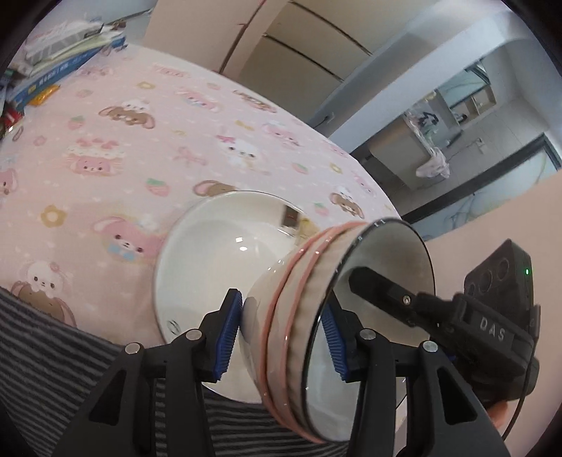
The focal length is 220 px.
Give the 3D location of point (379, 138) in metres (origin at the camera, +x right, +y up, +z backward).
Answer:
(0.776, 0.769, -1.438)

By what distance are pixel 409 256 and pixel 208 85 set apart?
1.423ft

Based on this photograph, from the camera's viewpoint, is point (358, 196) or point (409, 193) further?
point (409, 193)

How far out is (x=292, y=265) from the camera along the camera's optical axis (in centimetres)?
9.6

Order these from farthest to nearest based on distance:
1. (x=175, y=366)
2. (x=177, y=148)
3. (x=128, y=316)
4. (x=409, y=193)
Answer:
(x=409, y=193) → (x=177, y=148) → (x=128, y=316) → (x=175, y=366)

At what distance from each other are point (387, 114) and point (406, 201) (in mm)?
1173

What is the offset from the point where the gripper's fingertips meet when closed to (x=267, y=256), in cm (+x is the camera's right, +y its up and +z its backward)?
(-1.6, 1.2, -12.1)

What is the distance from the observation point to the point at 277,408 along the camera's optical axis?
0.247ft

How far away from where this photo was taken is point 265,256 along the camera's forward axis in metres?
0.25

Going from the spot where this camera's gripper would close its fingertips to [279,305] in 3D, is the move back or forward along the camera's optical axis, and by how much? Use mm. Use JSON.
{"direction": "back", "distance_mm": 44}

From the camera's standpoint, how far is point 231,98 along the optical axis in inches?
13.65

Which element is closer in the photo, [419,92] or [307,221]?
[307,221]

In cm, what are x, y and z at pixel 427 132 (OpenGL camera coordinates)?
(144.8, 102.9, -157.3)

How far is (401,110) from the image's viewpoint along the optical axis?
3.673ft

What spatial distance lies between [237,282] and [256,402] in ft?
0.41

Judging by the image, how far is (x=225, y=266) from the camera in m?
0.22

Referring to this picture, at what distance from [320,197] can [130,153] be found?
0.31m

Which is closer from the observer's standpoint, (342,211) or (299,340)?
(299,340)

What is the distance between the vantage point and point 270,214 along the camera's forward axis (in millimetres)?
241

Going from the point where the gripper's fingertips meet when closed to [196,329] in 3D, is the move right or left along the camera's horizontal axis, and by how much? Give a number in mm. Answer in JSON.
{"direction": "left", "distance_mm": 34}

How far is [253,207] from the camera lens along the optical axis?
0.23 meters

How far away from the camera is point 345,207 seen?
40.3cm

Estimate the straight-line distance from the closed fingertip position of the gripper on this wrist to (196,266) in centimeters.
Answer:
10.7

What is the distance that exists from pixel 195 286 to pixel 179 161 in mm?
159

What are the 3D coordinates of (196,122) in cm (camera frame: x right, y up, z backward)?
(-12.9, 17.6, -28.1)

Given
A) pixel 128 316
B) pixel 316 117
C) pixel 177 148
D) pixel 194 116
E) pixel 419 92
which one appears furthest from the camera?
pixel 316 117

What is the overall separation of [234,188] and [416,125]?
1.70m
